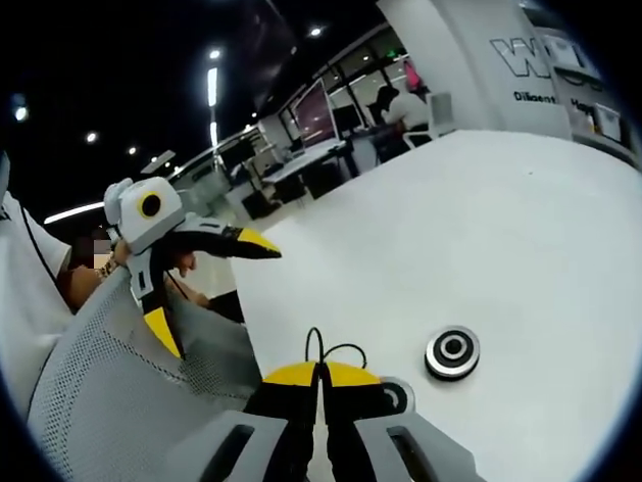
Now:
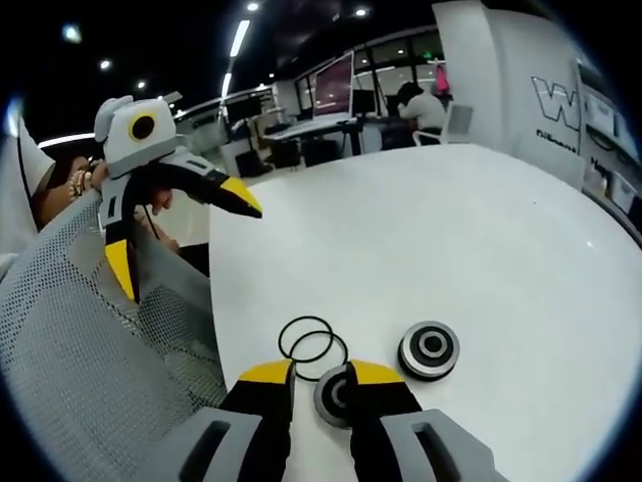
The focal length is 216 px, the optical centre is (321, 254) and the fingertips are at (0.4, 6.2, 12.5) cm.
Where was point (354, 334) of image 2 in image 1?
[383, 352]
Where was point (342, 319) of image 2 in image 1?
[370, 338]
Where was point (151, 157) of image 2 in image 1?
[166, 229]
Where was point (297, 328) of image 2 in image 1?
[335, 356]
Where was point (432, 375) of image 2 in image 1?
[456, 374]
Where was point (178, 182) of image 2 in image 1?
[197, 244]
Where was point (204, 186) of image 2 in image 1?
[222, 243]
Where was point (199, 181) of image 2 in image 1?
[216, 239]
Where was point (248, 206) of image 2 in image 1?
[267, 250]
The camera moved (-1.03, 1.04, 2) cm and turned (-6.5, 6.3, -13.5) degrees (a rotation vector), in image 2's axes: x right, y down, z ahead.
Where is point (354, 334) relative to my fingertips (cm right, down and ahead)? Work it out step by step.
Same point in image 1: (383, 352)
Lens distortion: too large to triangulate
Depth ≈ 15.9 cm
Right of the camera ≈ 2.6 cm
Down from the camera ≈ 6.3 cm
Offset = (right, down, depth) − fingertips = (2.6, 6.3, 15.9) − (0.4, 6.2, 12.5) = (2.2, 0.1, 3.4) cm
Between the fingers? no
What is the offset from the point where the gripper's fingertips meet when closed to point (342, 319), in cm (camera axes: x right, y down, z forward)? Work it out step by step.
Same point in image 1: (370, 338)
Lens distortion: too large to triangulate
Depth ≈ 17.2 cm
Right of the camera ≈ 1.7 cm
Down from the camera ≈ 5.4 cm
Offset = (right, down, depth) − fingertips = (1.7, 5.4, 17.2) − (0.4, 6.2, 12.5) = (1.3, -0.8, 4.7) cm
Between the fingers? no
